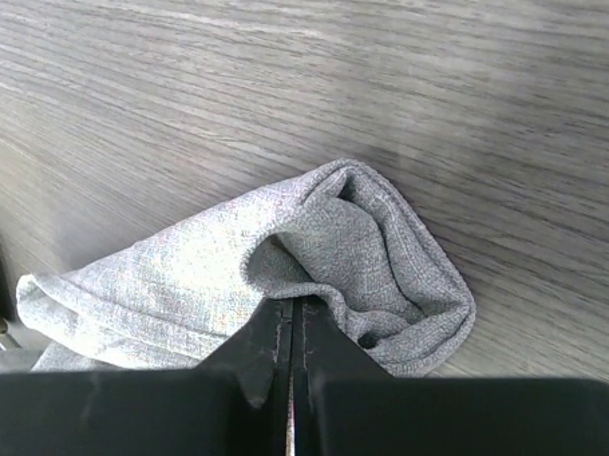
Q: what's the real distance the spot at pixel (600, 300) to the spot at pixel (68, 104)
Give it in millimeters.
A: 216 millimeters
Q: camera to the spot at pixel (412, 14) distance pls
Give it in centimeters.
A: 11.0 centimeters
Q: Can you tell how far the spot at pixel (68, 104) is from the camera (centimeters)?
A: 22.9 centimeters
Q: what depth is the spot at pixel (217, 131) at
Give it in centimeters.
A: 16.8 centimeters
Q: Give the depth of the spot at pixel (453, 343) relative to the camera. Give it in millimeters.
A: 130 millimeters
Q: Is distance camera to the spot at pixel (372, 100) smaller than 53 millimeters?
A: No
